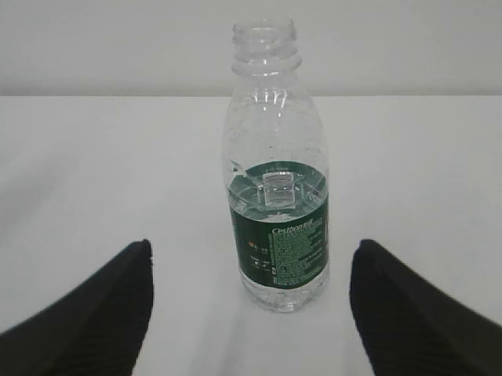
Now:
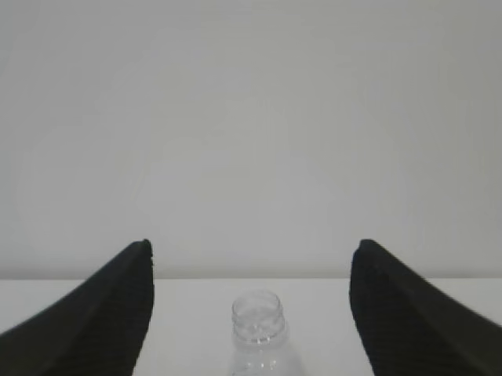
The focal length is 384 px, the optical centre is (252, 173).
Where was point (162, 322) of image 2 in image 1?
[164, 139]
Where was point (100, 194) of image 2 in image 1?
[87, 0]
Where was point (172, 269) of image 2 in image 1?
[174, 94]
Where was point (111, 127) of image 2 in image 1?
out of view
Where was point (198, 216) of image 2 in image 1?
[199, 31]
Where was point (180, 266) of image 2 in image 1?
[181, 91]
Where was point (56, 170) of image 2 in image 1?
out of view
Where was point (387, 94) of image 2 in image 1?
out of view
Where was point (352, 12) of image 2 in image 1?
out of view
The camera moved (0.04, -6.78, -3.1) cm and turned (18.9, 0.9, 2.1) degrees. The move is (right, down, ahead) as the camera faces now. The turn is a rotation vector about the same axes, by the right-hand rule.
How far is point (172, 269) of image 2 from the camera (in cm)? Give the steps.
Same point in image 1: (174, 94)
Lens distortion: small
Corrected for the turn = (174, 94) rotated by (-18.9, -0.9, -2.1) degrees = (168, 225)
Shift in y = 225 − 269 = -44 px
Pixels from centre = 225 − 173 = 52 px
Depth = (focal length × move down − pixels from centre × move ahead) / shift = (384 × (-6.78) − 52 × (-3.1)) / (-44) = (-2603.52 − (-161.2)) / (-44) = -2442.32 / (-44) = 55.5 cm
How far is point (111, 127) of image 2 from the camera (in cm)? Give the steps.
Same point in image 1: out of view, so can't triangulate
Depth by eye ≈ 49.1 cm
